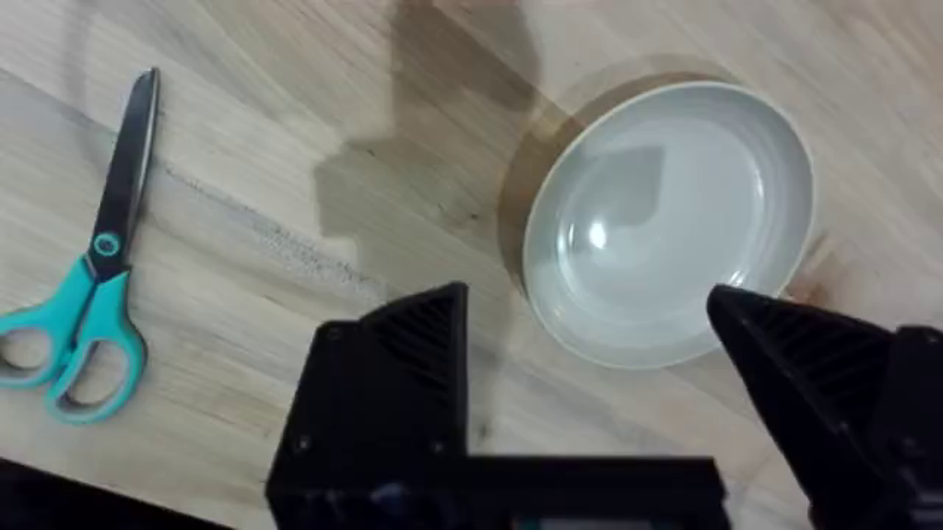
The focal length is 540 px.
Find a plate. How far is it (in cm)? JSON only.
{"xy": [671, 221], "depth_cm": 33.1}
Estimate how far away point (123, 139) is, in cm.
25.7
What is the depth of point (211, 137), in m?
0.268
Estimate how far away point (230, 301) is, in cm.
30.7
